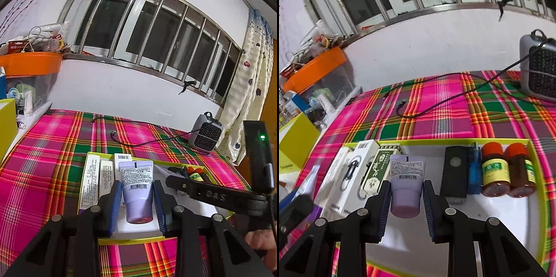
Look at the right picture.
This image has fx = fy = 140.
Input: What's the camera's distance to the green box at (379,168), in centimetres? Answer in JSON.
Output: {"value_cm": 16.3}
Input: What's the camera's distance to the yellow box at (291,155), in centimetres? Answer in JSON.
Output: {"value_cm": 25.9}
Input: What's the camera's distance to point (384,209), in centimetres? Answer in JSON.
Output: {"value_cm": 8.0}
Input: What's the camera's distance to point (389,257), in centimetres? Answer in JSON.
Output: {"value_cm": 11.5}
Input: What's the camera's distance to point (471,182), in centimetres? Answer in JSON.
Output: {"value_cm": 13.3}
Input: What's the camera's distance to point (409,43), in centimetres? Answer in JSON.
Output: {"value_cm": 45.8}
